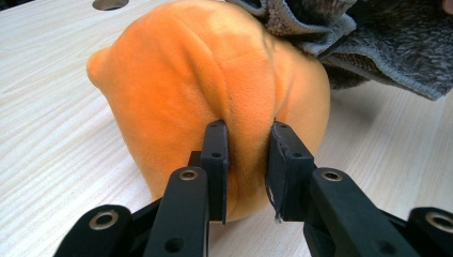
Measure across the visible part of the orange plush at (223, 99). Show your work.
Actual size ≈ 10.4 cm
Opposite edges: (129, 149), (308, 56)
Apparent size = sqrt((308 - 129)^2 + (149 - 56)^2) = 202 px
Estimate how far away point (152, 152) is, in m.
0.110
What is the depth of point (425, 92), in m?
0.134
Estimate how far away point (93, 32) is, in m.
0.282
